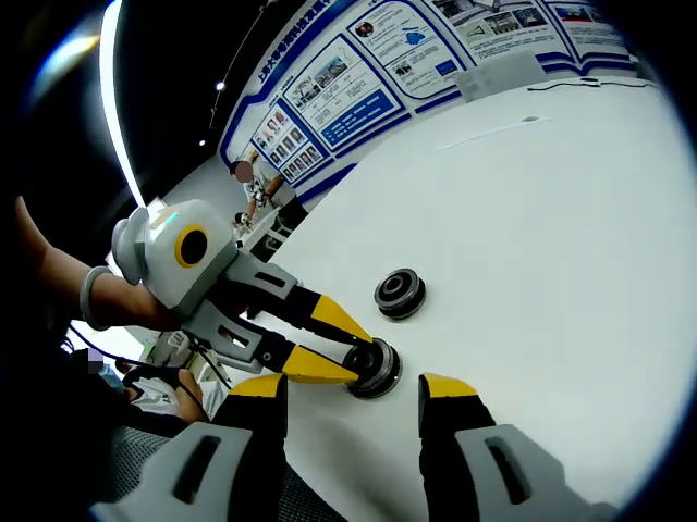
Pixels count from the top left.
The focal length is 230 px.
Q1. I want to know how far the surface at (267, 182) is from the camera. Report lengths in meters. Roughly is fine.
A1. 2.2

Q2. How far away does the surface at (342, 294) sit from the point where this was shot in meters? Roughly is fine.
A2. 0.3

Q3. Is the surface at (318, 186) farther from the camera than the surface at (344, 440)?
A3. Yes.

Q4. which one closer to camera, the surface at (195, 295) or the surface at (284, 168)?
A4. surface at (195, 295)

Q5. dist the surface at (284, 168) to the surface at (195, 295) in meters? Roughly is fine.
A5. 3.6

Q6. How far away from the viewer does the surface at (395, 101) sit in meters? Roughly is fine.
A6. 1.8

